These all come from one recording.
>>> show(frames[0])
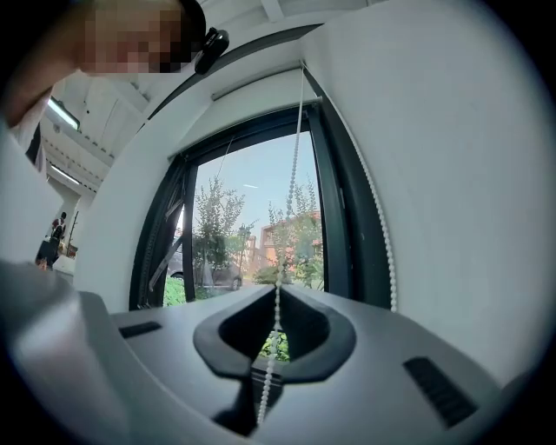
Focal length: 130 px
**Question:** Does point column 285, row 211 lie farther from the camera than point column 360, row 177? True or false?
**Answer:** True.

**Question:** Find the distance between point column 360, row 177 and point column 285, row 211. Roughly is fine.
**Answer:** The distance of point column 360, row 177 from point column 285, row 211 is about 28 centimeters.

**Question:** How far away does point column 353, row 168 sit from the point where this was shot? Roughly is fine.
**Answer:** Seen from the camera, point column 353, row 168 lies at a depth of 21 centimeters.

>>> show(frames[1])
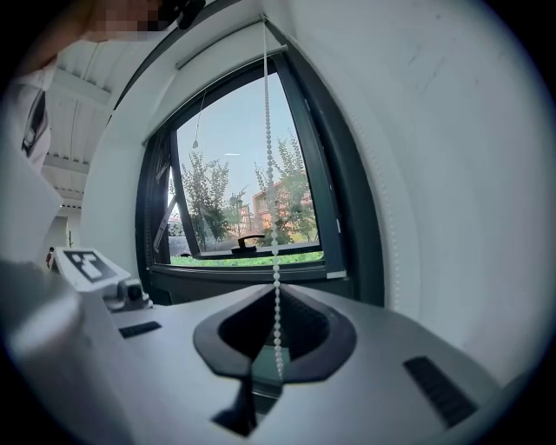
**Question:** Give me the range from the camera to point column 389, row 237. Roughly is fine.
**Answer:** In camera coordinates, point column 389, row 237 has a depth of 13 centimeters.

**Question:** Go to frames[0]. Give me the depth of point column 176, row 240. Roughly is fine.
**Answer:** The camera sees point column 176, row 240 at a depth of 55 centimeters.

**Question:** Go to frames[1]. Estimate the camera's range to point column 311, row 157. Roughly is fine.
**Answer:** Seen from the camera, point column 311, row 157 lies at a depth of 22 centimeters.

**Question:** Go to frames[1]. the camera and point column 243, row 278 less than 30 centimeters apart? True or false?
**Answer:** True.

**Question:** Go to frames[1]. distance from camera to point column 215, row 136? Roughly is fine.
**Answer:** Seen from the camera, point column 215, row 136 lies at a depth of 50 centimeters.

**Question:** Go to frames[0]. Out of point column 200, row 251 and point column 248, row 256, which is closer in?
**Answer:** In the comparison between point column 200, row 251 and point column 248, row 256, the closer to the camera is point column 248, row 256.

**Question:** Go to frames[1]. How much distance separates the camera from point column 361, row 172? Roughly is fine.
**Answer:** In camera coordinates, point column 361, row 172 has a depth of 16 centimeters.

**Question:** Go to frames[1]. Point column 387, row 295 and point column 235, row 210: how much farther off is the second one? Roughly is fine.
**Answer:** Relative to the camera, point column 235, row 210 is deeper than point column 387, row 295 by 39 centimeters.

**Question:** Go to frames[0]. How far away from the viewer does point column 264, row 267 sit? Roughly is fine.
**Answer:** From where the picture was taken, point column 264, row 267 is about 45 centimeters away.

